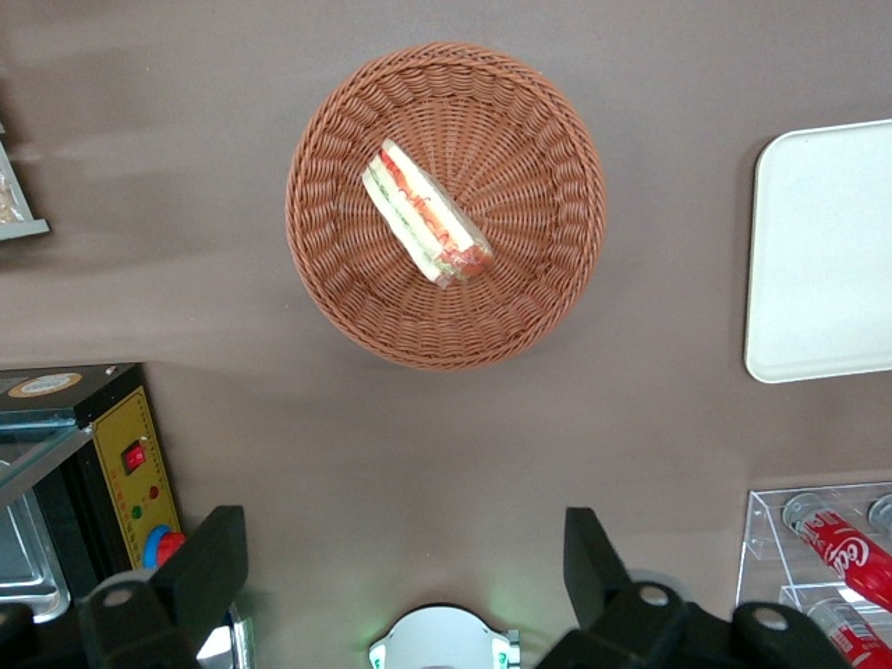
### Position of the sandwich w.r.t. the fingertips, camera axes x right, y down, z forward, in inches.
(-0.4, -6.3, 11.3)

